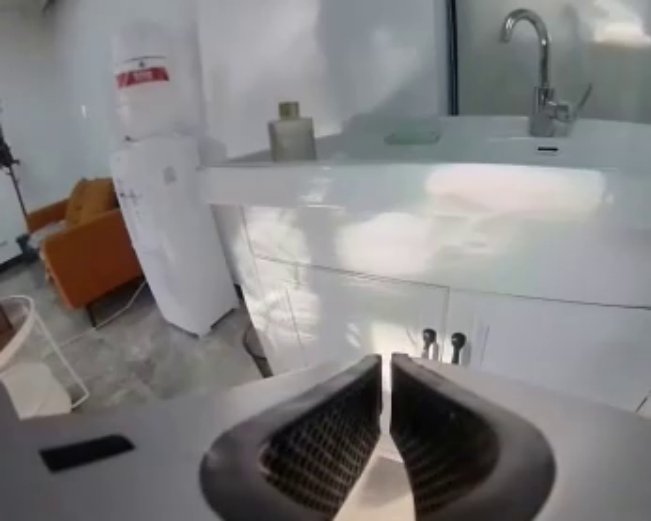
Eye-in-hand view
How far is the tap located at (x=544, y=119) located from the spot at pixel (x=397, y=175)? around 18.0 in
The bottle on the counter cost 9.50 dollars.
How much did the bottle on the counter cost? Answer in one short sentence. The bottle on the counter cost 9.50 dollars.
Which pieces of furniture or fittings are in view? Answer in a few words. Sink cabinet, faucet, water dispenser, orange armchair, white chair
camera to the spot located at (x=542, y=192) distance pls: around 6.8 in
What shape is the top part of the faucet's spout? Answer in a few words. A curved, upside-down U
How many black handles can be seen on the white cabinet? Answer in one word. Two
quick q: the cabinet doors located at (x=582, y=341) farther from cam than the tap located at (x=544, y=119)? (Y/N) N
